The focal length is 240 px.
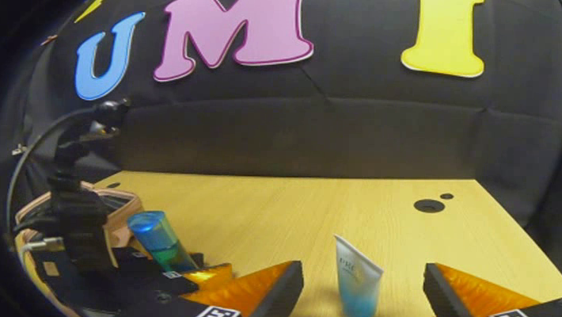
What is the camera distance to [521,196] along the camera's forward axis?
1.275 ft

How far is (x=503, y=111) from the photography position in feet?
1.081

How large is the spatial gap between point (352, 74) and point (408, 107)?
0.133 m

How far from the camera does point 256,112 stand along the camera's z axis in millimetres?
504

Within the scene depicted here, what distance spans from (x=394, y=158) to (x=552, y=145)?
45.7 centimetres

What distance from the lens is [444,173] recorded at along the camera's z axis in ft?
1.483

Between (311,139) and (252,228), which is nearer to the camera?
(252,228)

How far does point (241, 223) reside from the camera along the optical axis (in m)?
0.370

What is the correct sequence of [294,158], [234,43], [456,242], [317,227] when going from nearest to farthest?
[456,242] → [317,227] → [234,43] → [294,158]

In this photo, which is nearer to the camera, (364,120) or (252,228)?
(252,228)

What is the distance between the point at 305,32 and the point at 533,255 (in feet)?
1.853

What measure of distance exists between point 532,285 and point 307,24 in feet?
1.886

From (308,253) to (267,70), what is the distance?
0.379 metres

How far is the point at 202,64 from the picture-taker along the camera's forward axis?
47.2 centimetres

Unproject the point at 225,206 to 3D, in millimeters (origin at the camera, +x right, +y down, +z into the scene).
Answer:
(-111, 97, 440)

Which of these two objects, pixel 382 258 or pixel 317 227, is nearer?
pixel 382 258

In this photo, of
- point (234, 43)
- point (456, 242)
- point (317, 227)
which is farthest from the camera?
point (234, 43)

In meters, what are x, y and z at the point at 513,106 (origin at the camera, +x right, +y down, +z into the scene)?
(0.466, -0.157, 0.312)

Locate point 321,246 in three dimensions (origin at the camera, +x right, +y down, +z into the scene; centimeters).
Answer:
(4.8, 12.7, 28.5)

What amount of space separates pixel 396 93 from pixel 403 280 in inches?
14.43

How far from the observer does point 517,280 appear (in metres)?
0.129

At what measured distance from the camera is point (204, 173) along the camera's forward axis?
0.647m

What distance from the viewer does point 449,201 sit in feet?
1.147
